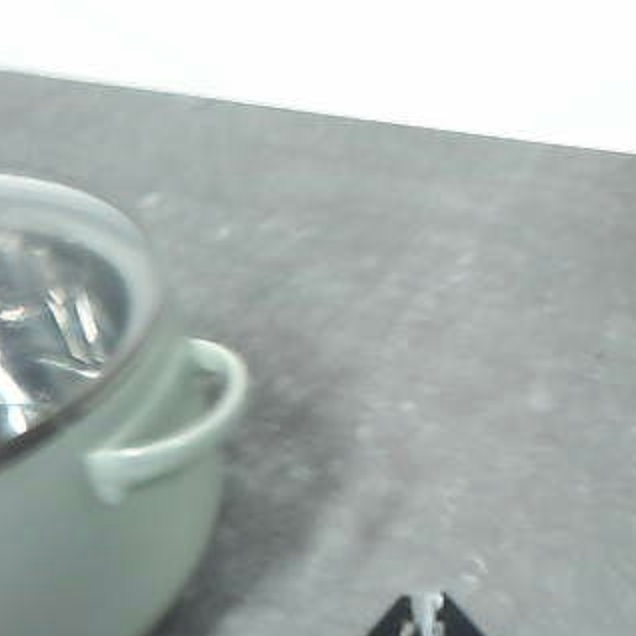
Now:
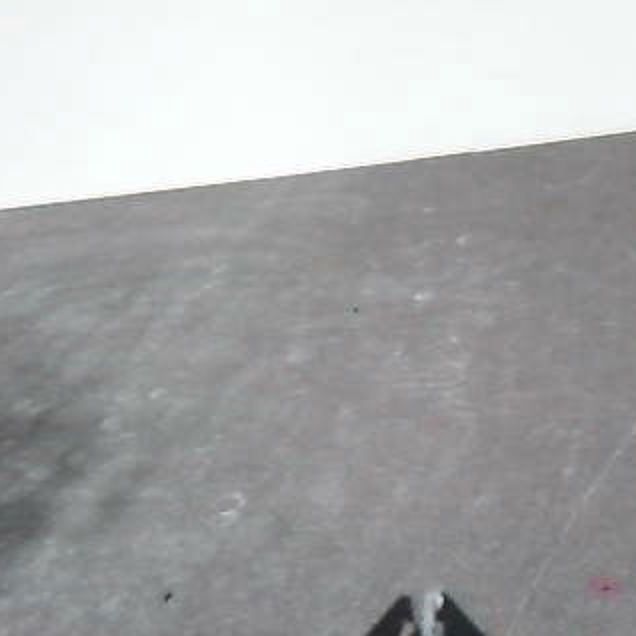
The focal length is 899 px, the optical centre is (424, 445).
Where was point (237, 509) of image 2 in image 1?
[478, 576]
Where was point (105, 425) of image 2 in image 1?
[359, 433]
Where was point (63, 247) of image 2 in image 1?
[314, 178]
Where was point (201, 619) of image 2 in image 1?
out of view
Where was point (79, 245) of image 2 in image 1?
[330, 180]
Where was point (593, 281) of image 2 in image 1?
out of view
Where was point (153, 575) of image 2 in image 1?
hidden
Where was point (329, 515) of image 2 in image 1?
[562, 611]
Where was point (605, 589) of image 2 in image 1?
out of view
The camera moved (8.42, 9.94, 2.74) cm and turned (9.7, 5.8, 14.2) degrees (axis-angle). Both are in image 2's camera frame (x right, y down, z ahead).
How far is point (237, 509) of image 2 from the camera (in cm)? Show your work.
In image 1: (478, 576)
Lens distortion: small
Without the rotation = (478, 576) rotated by (-9.7, -5.8, -14.2) degrees = (439, 728)
Shift in y = 728 - 509 = 219 px
Pixels from centre = 728 - 445 = 283 px
Depth = (focal length · move down - pixels from centre · move ahead) / shift = (899 · 9.94 - 283 · 2.74) / 219 = (8936.06 - 775.42) / 219 = 8160.64 / 219 = 37.3 cm
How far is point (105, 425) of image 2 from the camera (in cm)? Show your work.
In image 1: (359, 433)
Lens distortion: small
Without the rotation = (359, 433) rotated by (-9.7, -5.8, -14.2) degrees = (284, 614)
Shift in y = 614 - 425 = 189 px
Pixels from centre = 614 - 445 = 169 px
Depth = (focal length · move down - pixels from centre · move ahead) / shift = (899 · 9.94 - 169 · 2.74) / 189 = (8936.06 - 463.06) / 189 = 8473 / 189 = 44.8 cm
